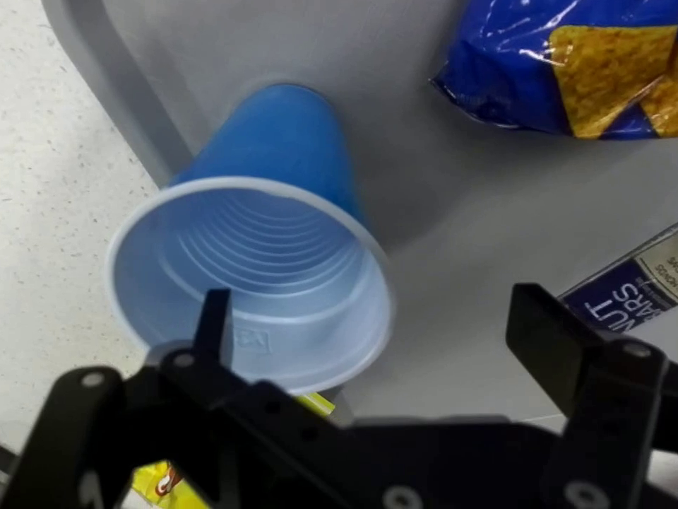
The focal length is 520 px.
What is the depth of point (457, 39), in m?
0.19
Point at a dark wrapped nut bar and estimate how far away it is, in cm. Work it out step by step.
Position in the image: (650, 283)
Edge pixels: (640, 246), (677, 305)
Apparent size = √((677 − 640)² + (305 − 246)²) = 70 px
Real size ≈ 3.4 cm
Distance = focal length × real size / apparent size = 520 × 3.4 / 70 = 25.3 cm
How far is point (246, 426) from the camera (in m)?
0.09
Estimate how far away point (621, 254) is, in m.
0.27
